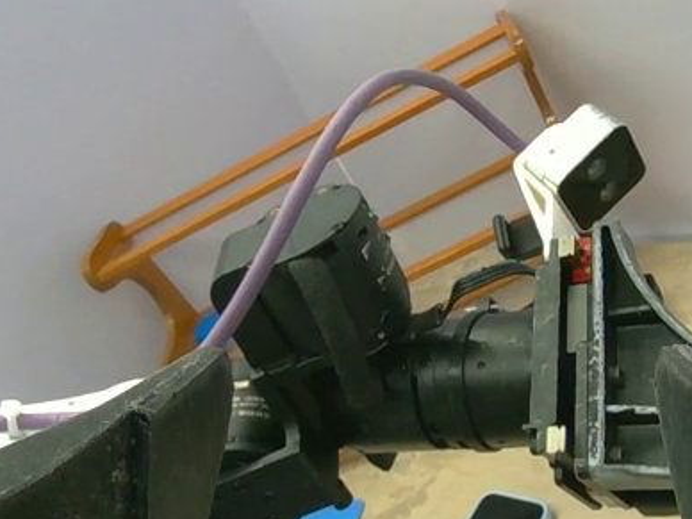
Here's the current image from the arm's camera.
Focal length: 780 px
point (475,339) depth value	31 cm
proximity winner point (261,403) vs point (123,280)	Point (261,403)
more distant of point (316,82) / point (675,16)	Point (316,82)
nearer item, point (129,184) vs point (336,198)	Point (336,198)
